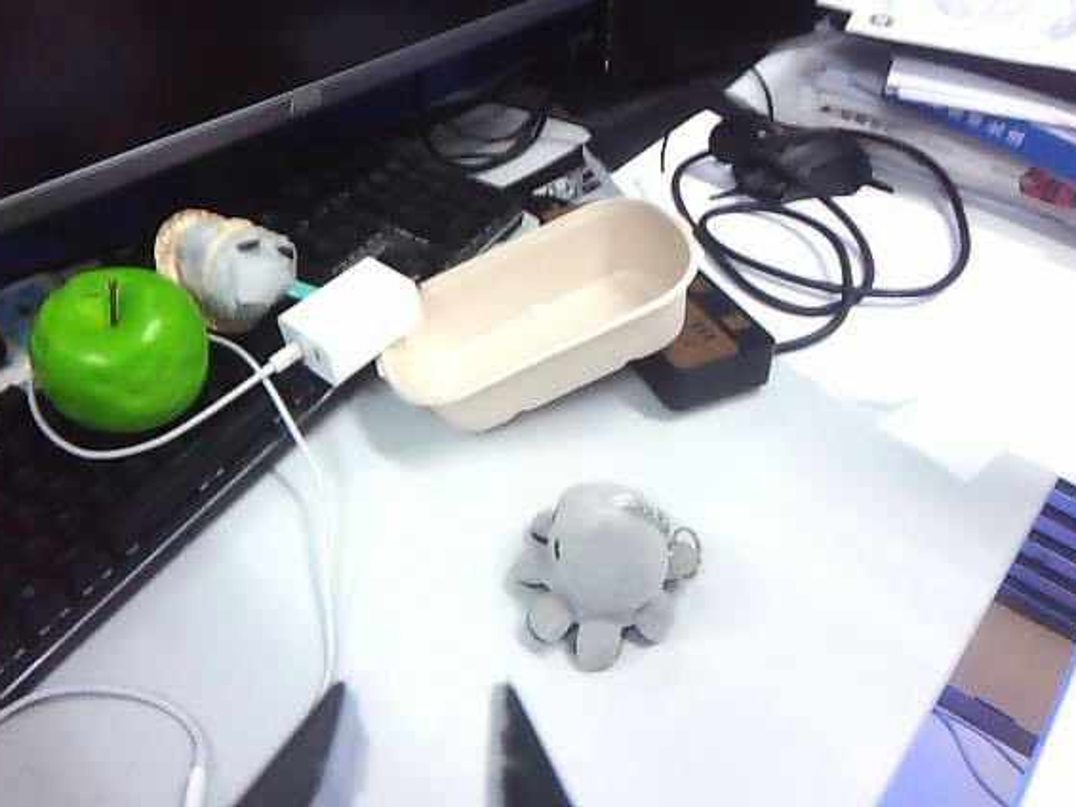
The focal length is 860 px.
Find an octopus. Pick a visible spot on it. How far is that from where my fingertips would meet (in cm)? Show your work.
Where the fingertips would meet: at (423, 699), depth: about 9.5 cm
Octopus: at (604, 568), depth: about 38.5 cm
Forward = object depth - fingertip depth = 38.5 - 9.5 = 29.0 cm
Right of the fingertips: about 5.2 cm
Down from the fingertips: about 5.8 cm
Straight-line distance = sqrt(forward^2 + right^2 + down^2) = sqrt(29.0^2 + 5.2^2 + 5.8^2) = 30.0 cm
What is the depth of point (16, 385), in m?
0.47
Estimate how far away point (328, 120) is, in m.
0.69
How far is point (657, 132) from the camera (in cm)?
77.3
